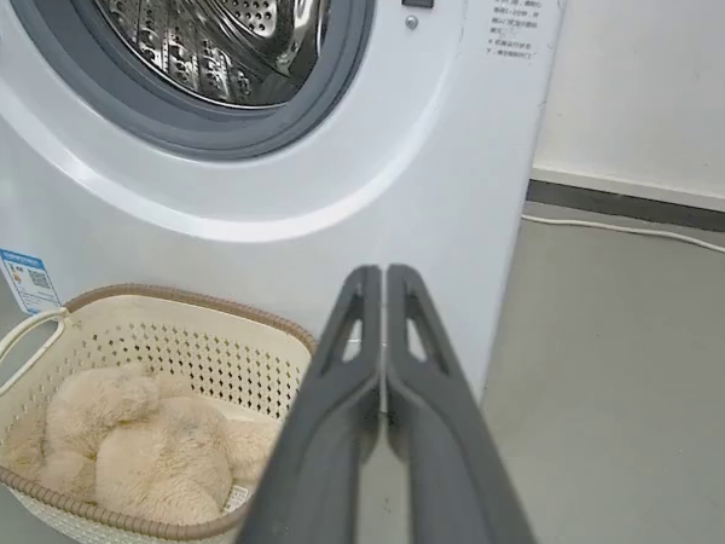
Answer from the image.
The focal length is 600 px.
The camera is separated from the spot at (38, 335) by 85 centimeters.
The spot at (382, 162) and the spot at (73, 221) sit about 36 centimeters from each other.
The spot at (382, 162) and the spot at (73, 221) differ in depth, and the closer of them is the spot at (382, 162).
The spot at (40, 63) lies at a distance from the spot at (468, 44) of about 40 centimeters.
Of the spot at (40, 63) and the spot at (468, 44), nearest the camera position is the spot at (468, 44).
Of the spot at (254, 268) and the spot at (590, 24), the one with the larger depth is the spot at (590, 24).
The Euclidean distance from the spot at (38, 335) to the spot at (254, 268) measures 45 centimeters.
